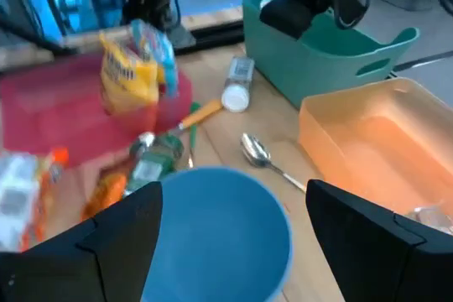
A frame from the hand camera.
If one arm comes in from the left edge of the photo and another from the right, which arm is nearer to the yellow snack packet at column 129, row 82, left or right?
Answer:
left
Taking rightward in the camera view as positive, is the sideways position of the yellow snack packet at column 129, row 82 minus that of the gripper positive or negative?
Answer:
negative
